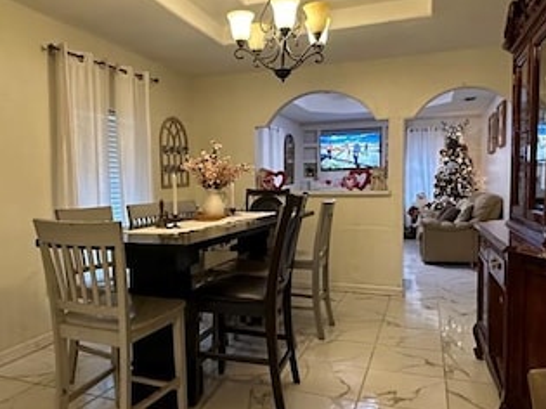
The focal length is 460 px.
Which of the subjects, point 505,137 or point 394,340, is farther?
point 505,137

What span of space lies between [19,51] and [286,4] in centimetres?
186

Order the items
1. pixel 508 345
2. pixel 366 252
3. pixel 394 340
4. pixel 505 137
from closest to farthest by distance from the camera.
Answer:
1. pixel 508 345
2. pixel 394 340
3. pixel 366 252
4. pixel 505 137

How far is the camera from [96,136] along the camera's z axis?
3520mm

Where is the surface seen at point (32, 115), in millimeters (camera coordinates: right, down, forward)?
(-1692, -619, 3115)

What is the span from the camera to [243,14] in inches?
104

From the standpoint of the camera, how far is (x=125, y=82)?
388 cm

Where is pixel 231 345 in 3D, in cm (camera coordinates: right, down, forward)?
(-31, 102, 324)

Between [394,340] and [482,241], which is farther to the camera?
[394,340]

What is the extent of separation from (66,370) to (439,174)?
736cm

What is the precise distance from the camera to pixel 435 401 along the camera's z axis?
2395 mm

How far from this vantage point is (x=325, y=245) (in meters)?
3.53

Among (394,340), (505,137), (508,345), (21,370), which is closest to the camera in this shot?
(508,345)

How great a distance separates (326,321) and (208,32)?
2.57 metres

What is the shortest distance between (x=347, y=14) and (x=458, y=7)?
2.66ft

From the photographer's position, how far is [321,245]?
3.44 m

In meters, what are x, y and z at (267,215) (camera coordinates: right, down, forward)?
(-0.05, 0.09, 3.30)

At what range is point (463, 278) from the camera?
5.53 metres

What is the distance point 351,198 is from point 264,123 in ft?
4.06

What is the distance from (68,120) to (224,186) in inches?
51.1

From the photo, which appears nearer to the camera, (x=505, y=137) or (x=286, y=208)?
(x=286, y=208)

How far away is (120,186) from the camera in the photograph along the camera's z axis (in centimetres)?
384

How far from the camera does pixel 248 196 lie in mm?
4201
